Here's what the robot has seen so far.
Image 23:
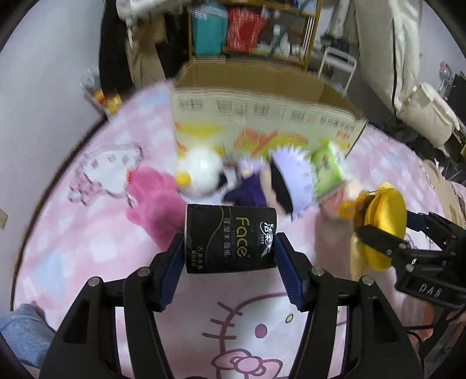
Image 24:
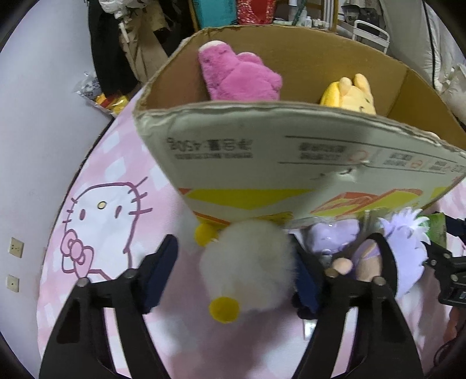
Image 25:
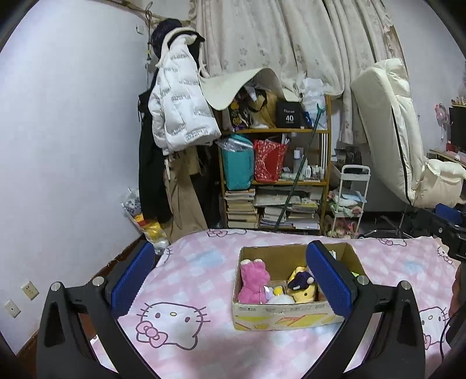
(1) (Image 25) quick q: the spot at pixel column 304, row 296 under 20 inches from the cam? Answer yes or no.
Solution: yes
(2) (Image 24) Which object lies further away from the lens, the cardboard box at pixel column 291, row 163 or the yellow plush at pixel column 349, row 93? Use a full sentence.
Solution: Ranking the cardboard box at pixel column 291, row 163 and the yellow plush at pixel column 349, row 93 by depth, the farther comes out as the yellow plush.
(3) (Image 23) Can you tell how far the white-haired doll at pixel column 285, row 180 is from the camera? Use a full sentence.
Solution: The white-haired doll at pixel column 285, row 180 lies at roughly 7.5 inches from the camera.
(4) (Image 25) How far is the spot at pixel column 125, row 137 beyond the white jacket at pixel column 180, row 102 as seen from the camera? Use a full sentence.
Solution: Relative to the camera, the spot at pixel column 125, row 137 is deeper than the white jacket at pixel column 180, row 102 by 10.9 inches.
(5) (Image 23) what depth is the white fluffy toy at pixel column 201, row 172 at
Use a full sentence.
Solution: The distance from the camera to the white fluffy toy at pixel column 201, row 172 is 7.7 inches.
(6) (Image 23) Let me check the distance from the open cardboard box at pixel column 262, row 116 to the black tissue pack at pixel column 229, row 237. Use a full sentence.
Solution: The Euclidean distance from the open cardboard box at pixel column 262, row 116 to the black tissue pack at pixel column 229, row 237 measures 5.3 inches.
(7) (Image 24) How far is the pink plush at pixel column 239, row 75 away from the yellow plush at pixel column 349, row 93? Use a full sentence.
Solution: The pink plush at pixel column 239, row 75 and the yellow plush at pixel column 349, row 93 are 4.2 inches apart.
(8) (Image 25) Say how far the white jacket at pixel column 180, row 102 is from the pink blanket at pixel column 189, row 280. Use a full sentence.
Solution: distance from the white jacket at pixel column 180, row 102 to the pink blanket at pixel column 189, row 280 is roughly 28.7 inches
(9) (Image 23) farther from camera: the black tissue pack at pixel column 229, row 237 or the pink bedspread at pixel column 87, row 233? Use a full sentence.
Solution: Between the black tissue pack at pixel column 229, row 237 and the pink bedspread at pixel column 87, row 233, the one lying at greater depth is the pink bedspread.
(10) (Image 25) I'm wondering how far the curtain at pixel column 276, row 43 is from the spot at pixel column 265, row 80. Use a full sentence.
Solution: distance from the spot at pixel column 265, row 80 to the curtain at pixel column 276, row 43 is roughly 18.6 inches
